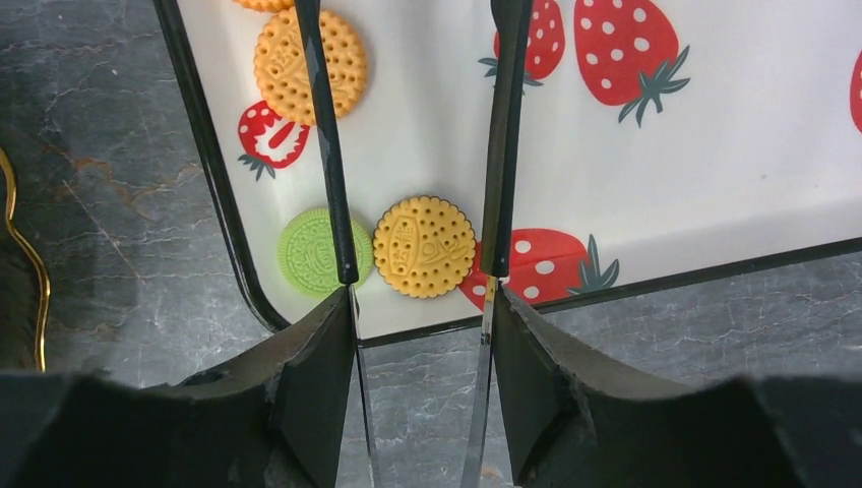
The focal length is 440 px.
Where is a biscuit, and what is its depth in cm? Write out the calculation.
Pixel: (423, 234)
Endpoints: (424, 196), (424, 297)
Size in pixels = 297 − 196 = 101 px
Real size ≈ 4.9 cm
Distance from the camera = focal length × real size ÷ size in pixels = 440 × 4.9 ÷ 101 = 21.3 cm
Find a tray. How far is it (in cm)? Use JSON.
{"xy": [689, 162], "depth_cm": 21.3}
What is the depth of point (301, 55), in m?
0.184
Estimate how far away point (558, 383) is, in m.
0.073
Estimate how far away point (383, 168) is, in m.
0.206
